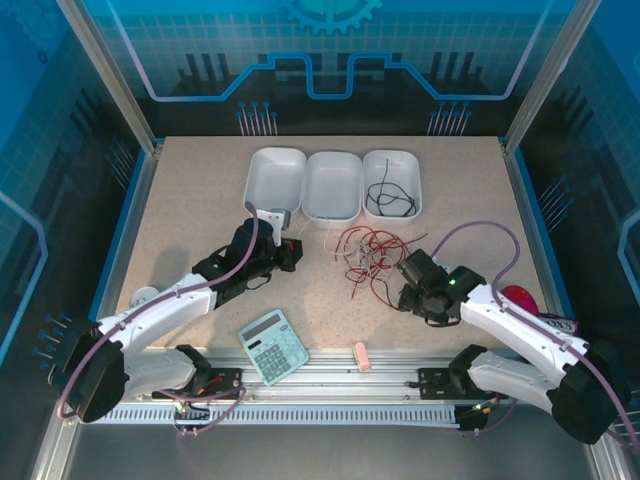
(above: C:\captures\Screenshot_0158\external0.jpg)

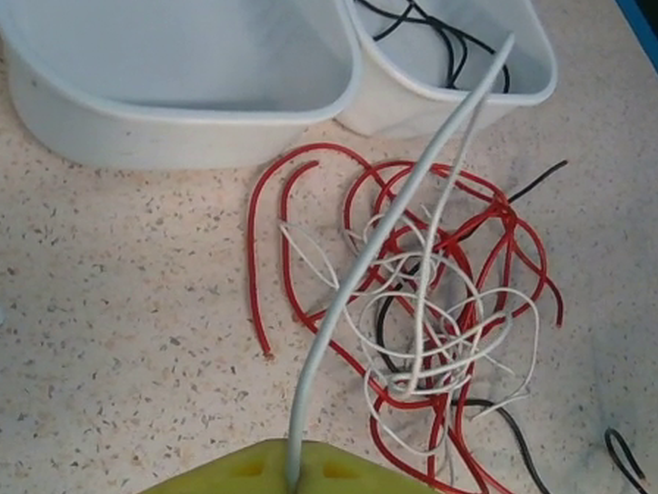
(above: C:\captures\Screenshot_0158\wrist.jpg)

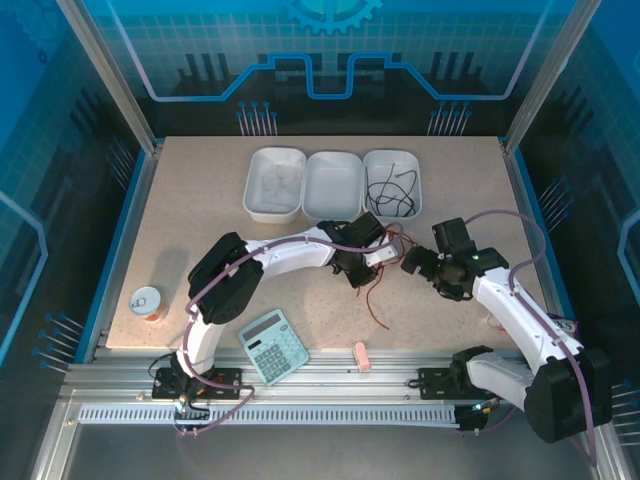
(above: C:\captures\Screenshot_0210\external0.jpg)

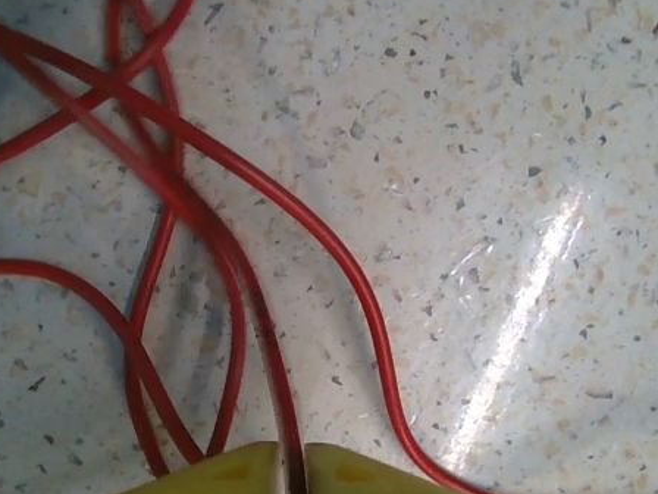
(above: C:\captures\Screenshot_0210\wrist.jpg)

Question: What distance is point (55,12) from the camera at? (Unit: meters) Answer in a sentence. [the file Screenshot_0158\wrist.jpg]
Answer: The estimated depth of point (55,12) from the camera is 0.279 meters.

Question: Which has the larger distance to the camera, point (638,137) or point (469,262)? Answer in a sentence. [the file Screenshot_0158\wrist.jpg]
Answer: Of point (638,137) and point (469,262), the one farther from the camera is point (638,137).

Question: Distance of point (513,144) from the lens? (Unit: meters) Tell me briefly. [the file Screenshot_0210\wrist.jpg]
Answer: By my estimate, point (513,144) is 0.128 meters from the camera.

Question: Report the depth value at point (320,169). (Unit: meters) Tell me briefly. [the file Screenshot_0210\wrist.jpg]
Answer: Point (320,169) sits 0.122 meters from the camera.

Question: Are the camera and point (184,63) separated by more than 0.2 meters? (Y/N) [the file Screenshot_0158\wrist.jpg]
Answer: Y

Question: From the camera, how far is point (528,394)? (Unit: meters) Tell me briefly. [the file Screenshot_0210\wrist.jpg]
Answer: The z-distance from the camera to point (528,394) is 0.131 meters.

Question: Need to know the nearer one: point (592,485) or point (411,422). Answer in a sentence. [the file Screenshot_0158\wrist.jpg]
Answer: Of point (592,485) and point (411,422), nearest the camera position is point (411,422).

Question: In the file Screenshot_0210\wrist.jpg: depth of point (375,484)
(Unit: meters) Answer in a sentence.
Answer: The estimated depth of point (375,484) from the camera is 0.075 meters.

